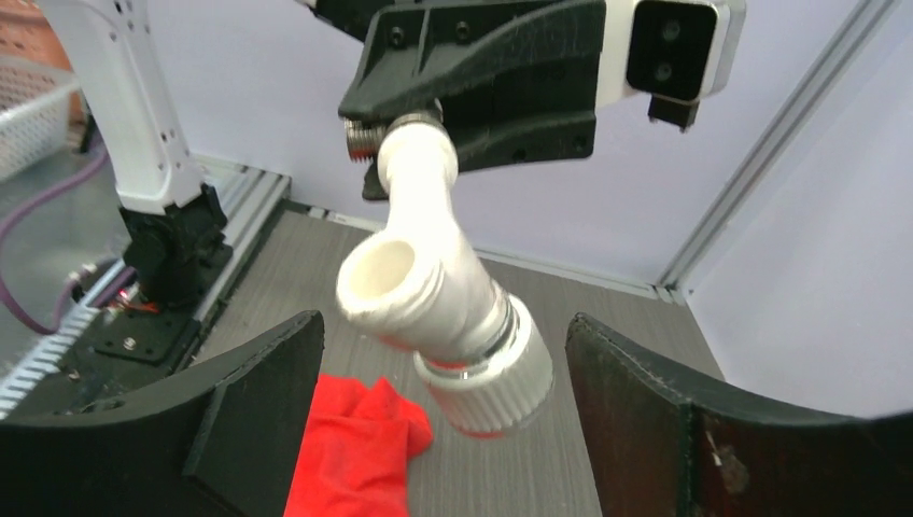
With the gripper as reference, the round ribbed knob at (489, 393) sits to the right.
Looking through the camera, the round ribbed knob at (489, 393) is about twelve centimetres away.
